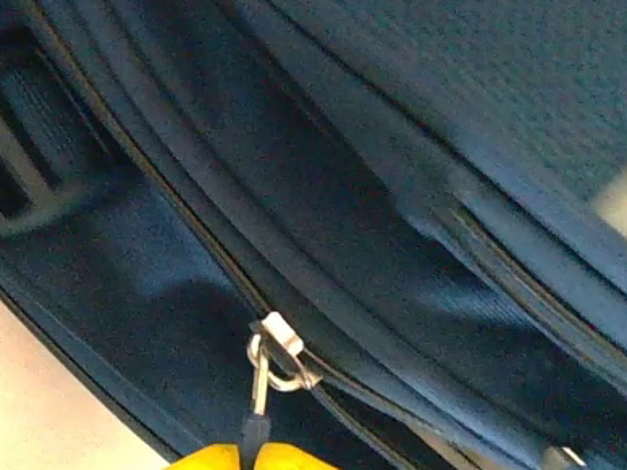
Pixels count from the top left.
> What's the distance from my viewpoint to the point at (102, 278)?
Roughly 12.1 cm
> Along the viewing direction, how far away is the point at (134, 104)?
Roughly 10.0 cm
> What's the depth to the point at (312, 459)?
Roughly 8.5 cm
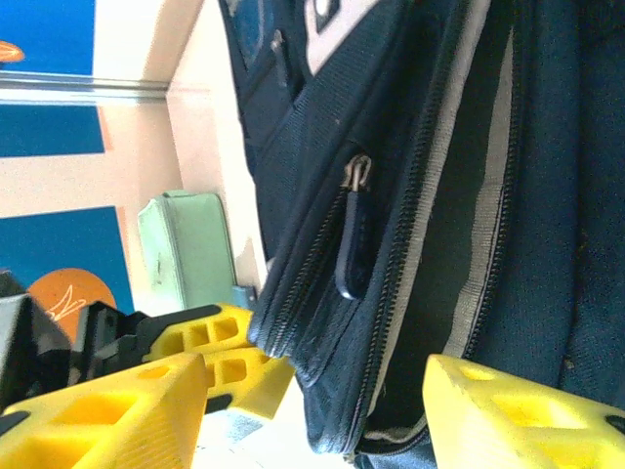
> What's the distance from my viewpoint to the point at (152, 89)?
Roughly 80.5 cm
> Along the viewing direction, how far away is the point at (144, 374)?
Roughly 7.8 cm
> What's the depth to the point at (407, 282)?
Roughly 11.1 cm
